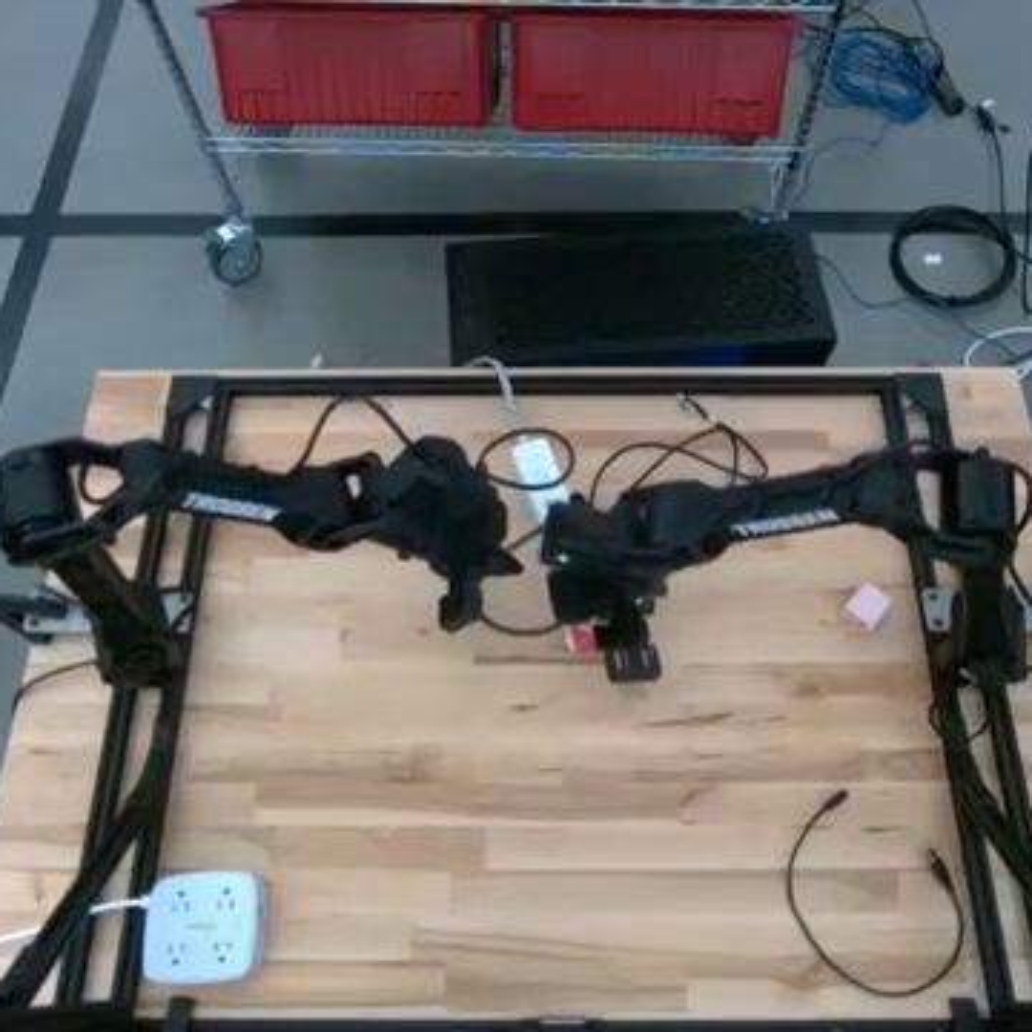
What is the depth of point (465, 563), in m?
0.958
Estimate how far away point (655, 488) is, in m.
0.829
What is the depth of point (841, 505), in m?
0.715
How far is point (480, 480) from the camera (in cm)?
93.5
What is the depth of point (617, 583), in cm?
91.4
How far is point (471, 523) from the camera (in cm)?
91.7
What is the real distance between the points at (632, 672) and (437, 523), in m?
0.248
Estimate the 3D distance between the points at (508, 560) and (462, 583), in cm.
9.9
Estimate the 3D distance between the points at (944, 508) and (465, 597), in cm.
45.1
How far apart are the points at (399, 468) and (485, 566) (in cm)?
16.3
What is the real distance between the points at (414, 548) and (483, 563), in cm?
7.8
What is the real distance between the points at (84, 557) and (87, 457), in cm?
8.9
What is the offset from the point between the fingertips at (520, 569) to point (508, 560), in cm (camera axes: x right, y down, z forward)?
-1.2, -1.0, -1.5
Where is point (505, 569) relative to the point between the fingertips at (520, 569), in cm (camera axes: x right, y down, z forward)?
-1.5, -0.2, -2.8
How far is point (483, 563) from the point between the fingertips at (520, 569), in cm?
7.7
